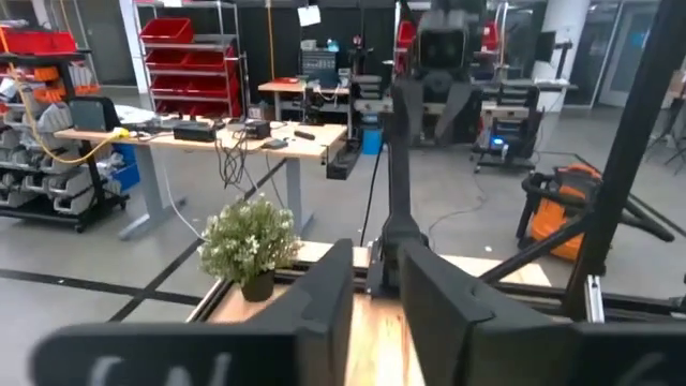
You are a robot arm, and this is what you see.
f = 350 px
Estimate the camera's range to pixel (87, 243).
2566mm.
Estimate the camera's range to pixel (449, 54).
349mm.
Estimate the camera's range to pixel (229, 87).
5080mm.
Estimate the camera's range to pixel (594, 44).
4301mm.
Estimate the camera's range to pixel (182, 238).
2647mm.
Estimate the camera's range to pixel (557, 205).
2317mm.
